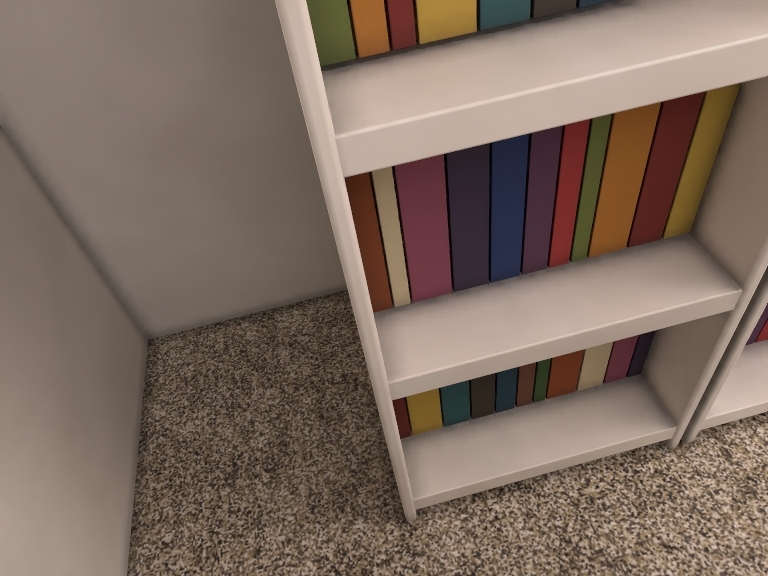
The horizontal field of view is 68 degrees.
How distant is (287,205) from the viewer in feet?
4.76

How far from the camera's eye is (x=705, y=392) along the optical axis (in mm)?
1119

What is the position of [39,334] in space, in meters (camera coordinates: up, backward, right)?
(-0.090, -1.109, -0.670)

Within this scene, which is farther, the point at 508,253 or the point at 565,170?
the point at 508,253

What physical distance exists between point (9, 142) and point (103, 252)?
13.19 inches

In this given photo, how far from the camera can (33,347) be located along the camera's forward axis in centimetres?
107.8

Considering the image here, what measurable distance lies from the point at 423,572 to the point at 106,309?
982 millimetres

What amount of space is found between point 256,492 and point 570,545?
0.69 m

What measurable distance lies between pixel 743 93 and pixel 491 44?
1.317 ft

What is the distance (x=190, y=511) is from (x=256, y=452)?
190 millimetres

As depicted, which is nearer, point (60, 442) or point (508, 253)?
point (508, 253)

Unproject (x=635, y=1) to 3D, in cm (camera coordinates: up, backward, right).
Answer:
(33.5, -66.7, 29.4)

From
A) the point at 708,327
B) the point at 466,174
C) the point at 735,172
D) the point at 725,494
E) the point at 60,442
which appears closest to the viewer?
the point at 466,174

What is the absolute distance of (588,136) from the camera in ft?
2.58

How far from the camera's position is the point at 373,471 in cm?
130.0

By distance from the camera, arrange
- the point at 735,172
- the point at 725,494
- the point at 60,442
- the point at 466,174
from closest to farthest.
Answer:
the point at 466,174 → the point at 735,172 → the point at 60,442 → the point at 725,494

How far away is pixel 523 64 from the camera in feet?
1.96

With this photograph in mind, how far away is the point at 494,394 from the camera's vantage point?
119.6 centimetres

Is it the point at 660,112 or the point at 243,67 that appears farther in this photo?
the point at 243,67

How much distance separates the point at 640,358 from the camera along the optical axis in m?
1.23

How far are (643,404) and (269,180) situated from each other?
997 millimetres

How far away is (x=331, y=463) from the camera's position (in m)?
1.33

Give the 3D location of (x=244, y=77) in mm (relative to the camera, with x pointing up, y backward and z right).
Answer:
(444, -1203, -295)
